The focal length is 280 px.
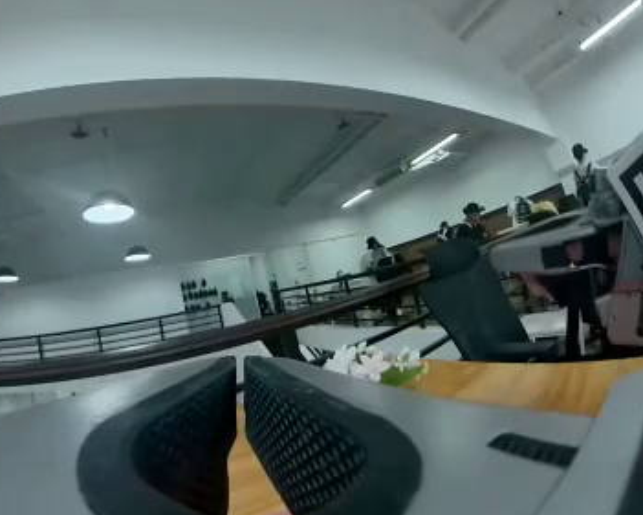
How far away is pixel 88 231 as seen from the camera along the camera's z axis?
3846 millimetres

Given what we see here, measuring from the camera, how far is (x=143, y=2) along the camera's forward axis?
3.291 feet

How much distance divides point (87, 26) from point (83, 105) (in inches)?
20.66

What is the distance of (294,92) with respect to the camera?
4.855ft

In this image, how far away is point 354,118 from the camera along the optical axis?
404.9cm

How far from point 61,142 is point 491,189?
7235mm

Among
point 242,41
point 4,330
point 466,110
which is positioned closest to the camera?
point 242,41

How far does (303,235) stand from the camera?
587.2cm

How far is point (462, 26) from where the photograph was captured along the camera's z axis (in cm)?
304.6

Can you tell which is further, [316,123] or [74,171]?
[316,123]

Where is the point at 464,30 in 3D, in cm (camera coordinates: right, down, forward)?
(216.5, -292.2, 303.5)

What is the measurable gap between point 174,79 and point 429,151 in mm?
5380

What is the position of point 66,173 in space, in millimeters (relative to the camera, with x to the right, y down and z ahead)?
(-3209, -1039, 2438)

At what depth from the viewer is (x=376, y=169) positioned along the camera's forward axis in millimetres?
6119

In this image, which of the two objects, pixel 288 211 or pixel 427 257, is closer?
pixel 427 257

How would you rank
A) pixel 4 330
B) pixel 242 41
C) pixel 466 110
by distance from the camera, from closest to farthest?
1. pixel 242 41
2. pixel 466 110
3. pixel 4 330

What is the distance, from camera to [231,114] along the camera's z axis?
2988 millimetres

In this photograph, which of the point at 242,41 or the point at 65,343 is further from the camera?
the point at 65,343

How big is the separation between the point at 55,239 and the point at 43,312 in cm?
152.7

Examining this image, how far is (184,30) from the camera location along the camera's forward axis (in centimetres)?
111.3

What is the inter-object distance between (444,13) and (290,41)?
2.935 m

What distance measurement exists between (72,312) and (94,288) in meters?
0.660

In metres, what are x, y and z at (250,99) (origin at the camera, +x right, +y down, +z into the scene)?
(-0.373, -0.910, 1.395)
